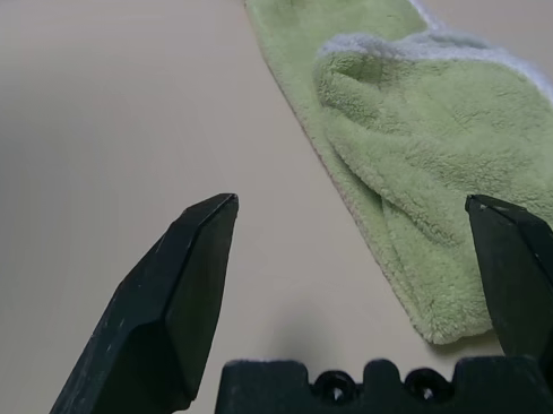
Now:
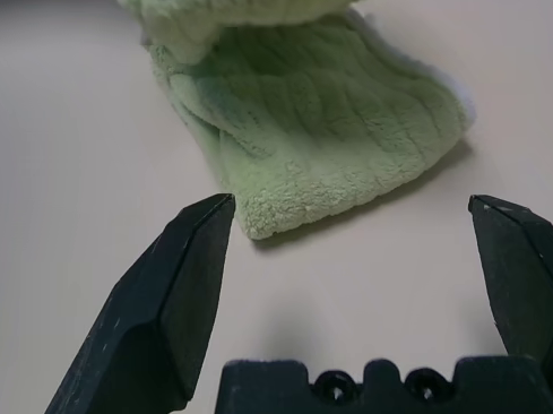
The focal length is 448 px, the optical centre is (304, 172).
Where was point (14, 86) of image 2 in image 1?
[79, 83]
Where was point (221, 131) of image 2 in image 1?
moved
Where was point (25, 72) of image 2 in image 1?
[89, 70]
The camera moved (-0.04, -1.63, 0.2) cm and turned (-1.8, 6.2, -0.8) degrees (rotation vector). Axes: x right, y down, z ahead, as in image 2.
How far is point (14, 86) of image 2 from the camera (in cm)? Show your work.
Same point in image 1: (79, 83)
Lens distortion: small
Without the rotation = (79, 83) rotated by (1.8, -6.2, 0.8) degrees = (14, 58)
Disparity in y = 58 − 86 = -28 px
Pixels from centre = 58 − 172 = -114 px
Depth = (focal length × move down − pixels from centre × move ahead) ÷ disparity = (448 × (-1.63) − (-114) × 0.2) ÷ (-28) = (-730.24 − (-22.8)) ÷ (-28) = -707.44 ÷ (-28) = 25.3 cm
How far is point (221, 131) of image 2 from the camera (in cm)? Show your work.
Same point in image 1: it moved, so can't triangulate
Estimated depth ≈ 22.5 cm
